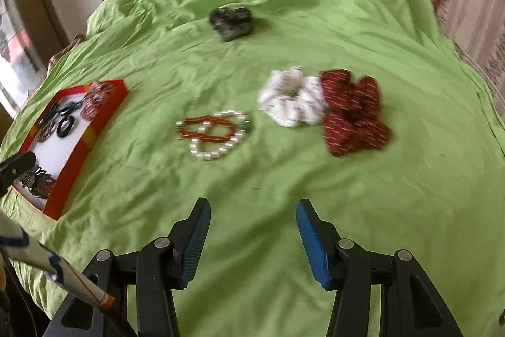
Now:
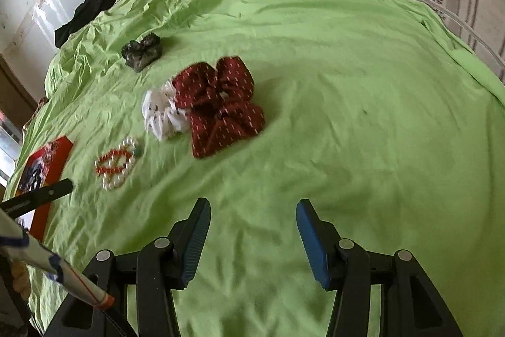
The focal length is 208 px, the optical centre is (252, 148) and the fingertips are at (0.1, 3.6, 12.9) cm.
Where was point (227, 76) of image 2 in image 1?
[366, 92]
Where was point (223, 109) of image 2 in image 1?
[365, 120]
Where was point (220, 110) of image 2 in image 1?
[362, 120]
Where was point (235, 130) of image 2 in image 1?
[369, 142]
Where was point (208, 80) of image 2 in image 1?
[351, 90]
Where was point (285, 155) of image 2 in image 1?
[401, 173]
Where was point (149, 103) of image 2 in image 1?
[276, 84]
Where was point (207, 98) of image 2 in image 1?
[355, 106]
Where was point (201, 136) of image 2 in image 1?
[347, 138]
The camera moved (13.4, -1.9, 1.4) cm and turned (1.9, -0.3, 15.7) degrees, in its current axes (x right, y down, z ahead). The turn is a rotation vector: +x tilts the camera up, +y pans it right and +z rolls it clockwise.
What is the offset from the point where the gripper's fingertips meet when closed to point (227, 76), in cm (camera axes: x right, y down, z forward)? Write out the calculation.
Match in image 1: (366, 92)
Lens distortion: too large to triangulate
Depth by eye ~ 18.9 cm
Right of the camera ~ -2.4 cm
Down from the camera ~ -6.9 cm
Offset = (right, down, depth) - fingertips = (-2.4, -6.9, 18.9) - (0.1, 3.6, 12.9) = (-2.5, -10.5, 6.0) cm
Between the fingers? no
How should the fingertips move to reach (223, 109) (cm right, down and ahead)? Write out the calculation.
Match in image 1: (365, 120)
Lens distortion: too large to triangulate
Depth by eye ~ 18.0 cm
Right of the camera ~ -2.6 cm
Down from the camera ~ -3.5 cm
Offset = (right, down, depth) - fingertips = (-2.6, -3.5, 18.0) - (0.1, 3.6, 12.9) = (-2.7, -7.1, 5.1) cm
Between the fingers? no
